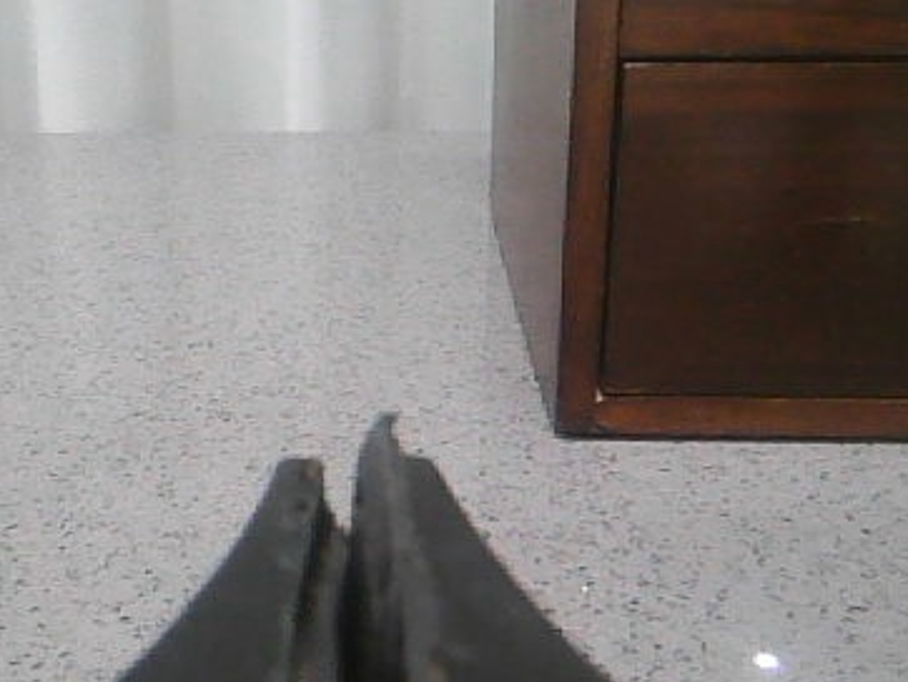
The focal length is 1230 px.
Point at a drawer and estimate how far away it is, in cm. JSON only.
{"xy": [901, 231], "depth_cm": 34.9}
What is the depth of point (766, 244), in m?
0.351
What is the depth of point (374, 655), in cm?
9.2
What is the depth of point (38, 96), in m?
0.775
